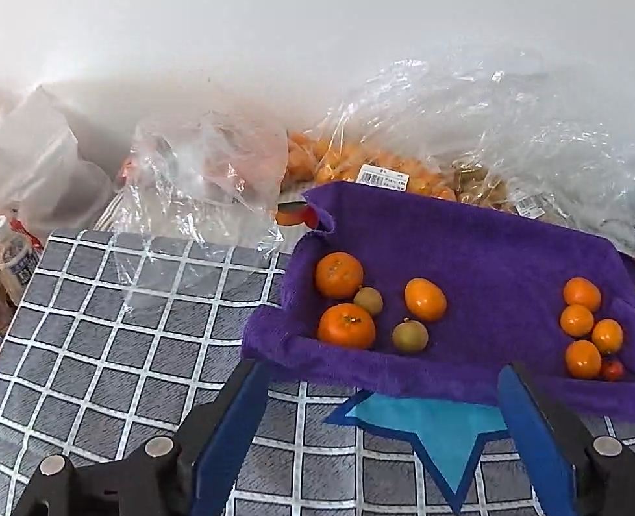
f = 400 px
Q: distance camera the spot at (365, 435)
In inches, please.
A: That's 10 in.
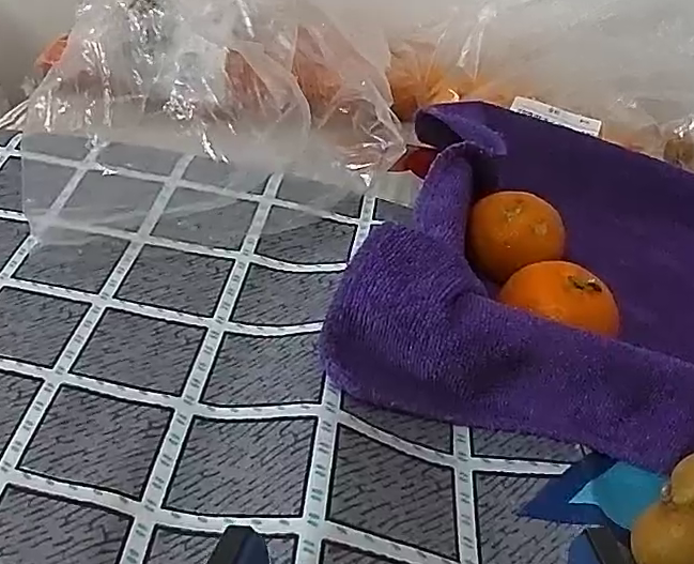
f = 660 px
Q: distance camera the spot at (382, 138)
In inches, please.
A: That's 11 in.
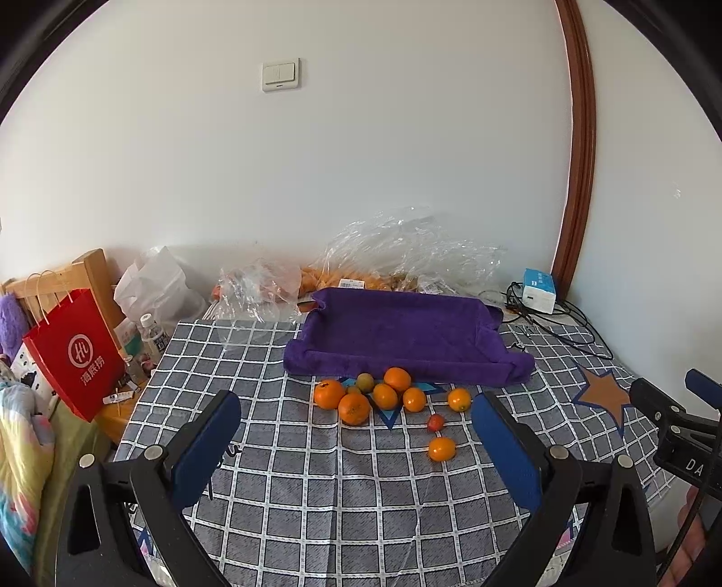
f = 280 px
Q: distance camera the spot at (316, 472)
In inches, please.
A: That's 11 in.
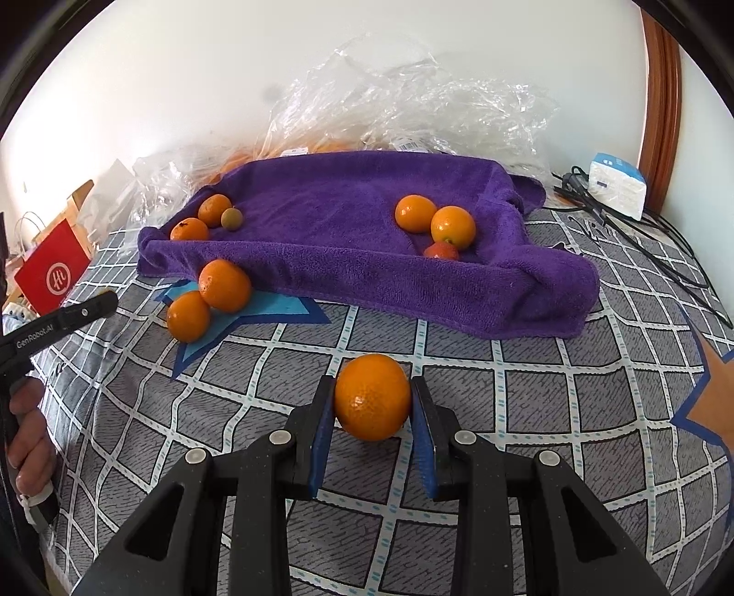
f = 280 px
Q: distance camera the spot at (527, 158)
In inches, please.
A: That's 12 in.
